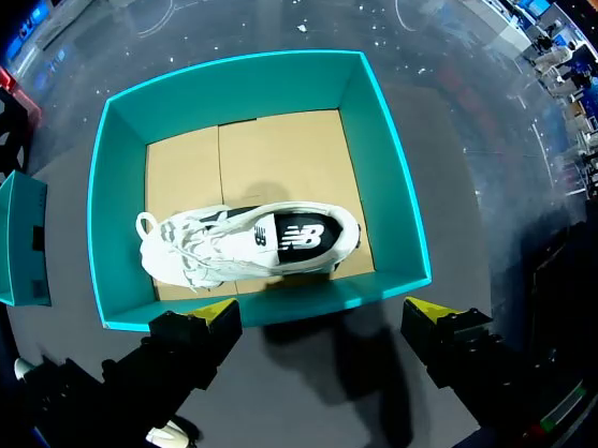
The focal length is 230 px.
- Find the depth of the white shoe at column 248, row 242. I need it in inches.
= 9.1
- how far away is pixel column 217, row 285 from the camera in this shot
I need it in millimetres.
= 254
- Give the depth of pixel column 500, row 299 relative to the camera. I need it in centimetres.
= 113.4
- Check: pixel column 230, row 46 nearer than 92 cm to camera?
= Yes.
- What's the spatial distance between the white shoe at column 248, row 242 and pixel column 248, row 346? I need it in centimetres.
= 18.7
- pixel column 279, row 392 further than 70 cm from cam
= No.
